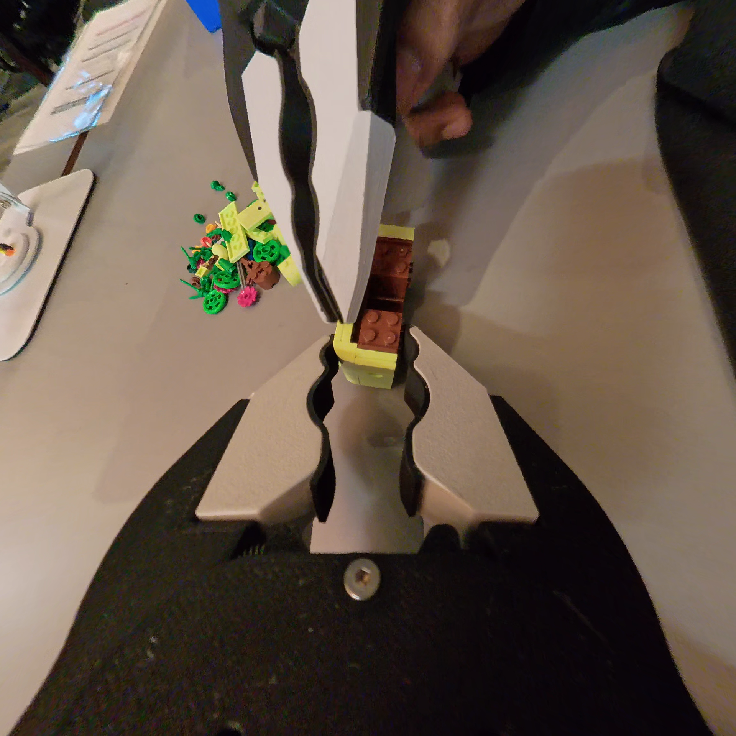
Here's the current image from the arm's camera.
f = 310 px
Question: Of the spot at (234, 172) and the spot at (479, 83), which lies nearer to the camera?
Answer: the spot at (479, 83)

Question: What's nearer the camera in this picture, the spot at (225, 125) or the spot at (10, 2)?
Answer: the spot at (225, 125)

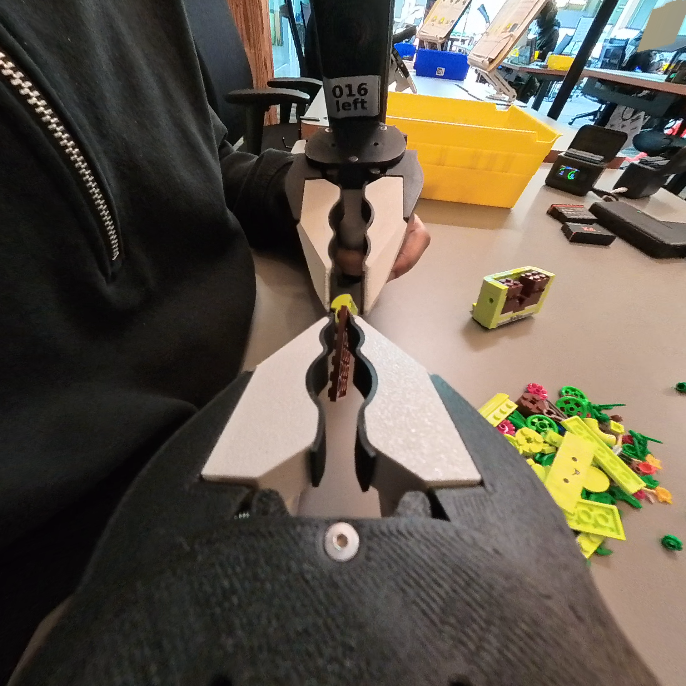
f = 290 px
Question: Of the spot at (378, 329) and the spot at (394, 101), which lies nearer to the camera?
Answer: the spot at (378, 329)

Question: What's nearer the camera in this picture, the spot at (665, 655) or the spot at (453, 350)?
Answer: the spot at (665, 655)

